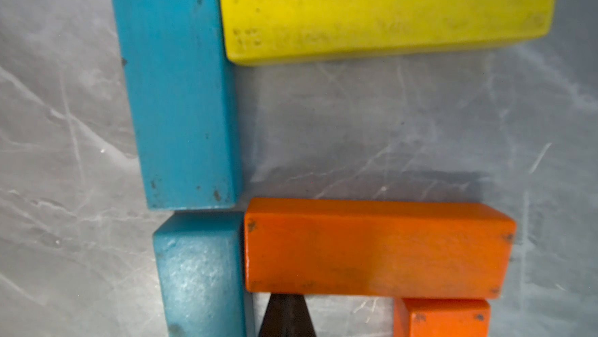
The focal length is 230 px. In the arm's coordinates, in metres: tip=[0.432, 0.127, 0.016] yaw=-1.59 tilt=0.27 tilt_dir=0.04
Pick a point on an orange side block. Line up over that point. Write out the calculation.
Orange side block: pixel (441, 334)
Going straight down, the gripper lands at: (289, 286)
Offset right in the picture ~ 0.057 m
Offset up in the picture ~ -0.006 m
Picture right, in the arm's axes = (cos(yaw), sin(yaw)) = (cos(-1.59), sin(-1.59)) = (-0.019, -1.000)
Picture up, in the arm's axes = (-sin(yaw), cos(yaw)) = (1.000, -0.019)
Move = offset right * picture right + offset up * picture up = 0.057 * (-0.019, -1.000) + (-0.006) * (1.000, -0.019) = (-0.007, -0.057) m
Target = tip + move = (0.432, 0.127) + (-0.007, -0.057) = (0.425, 0.070) m
Distance to move = sqrt((-0.007)**2 + (-0.057)**2) = 0.057 m
Already lined up (within 0.02 m)? 0.057 >= 0.02, so no
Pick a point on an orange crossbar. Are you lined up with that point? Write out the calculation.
Orange crossbar: pixel (374, 245)
Going straight down, the gripper lands at: (289, 286)
Offset right in the picture ~ 0.029 m
Offset up in the picture ~ 0.029 m
Picture right, in the arm's axes = (cos(yaw), sin(yaw)) = (cos(-1.59), sin(-1.59)) = (-0.019, -1.000)
Picture up, in the arm's axes = (-sin(yaw), cos(yaw)) = (1.000, -0.019)
Move = offset right * picture right + offset up * picture up = 0.029 * (-0.019, -1.000) + 0.029 * (1.000, -0.019) = (0.028, -0.030) m
Target = tip + move = (0.432, 0.127) + (0.028, -0.030) = (0.460, 0.097) m
Distance to move = sqrt(0.028**2 + (-0.030)**2) = 0.041 m
Lined up (within 0.02 m)? 0.041 >= 0.02, so no
